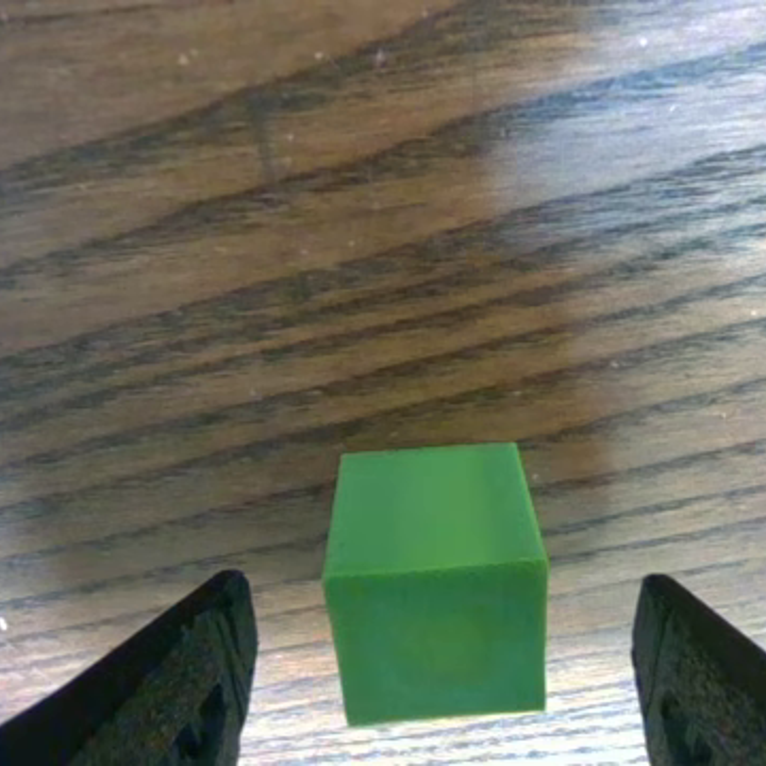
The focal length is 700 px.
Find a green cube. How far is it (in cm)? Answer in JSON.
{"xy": [433, 579], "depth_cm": 8.0}
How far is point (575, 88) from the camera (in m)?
0.081
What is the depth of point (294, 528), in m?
0.107
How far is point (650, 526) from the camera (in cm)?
11.1
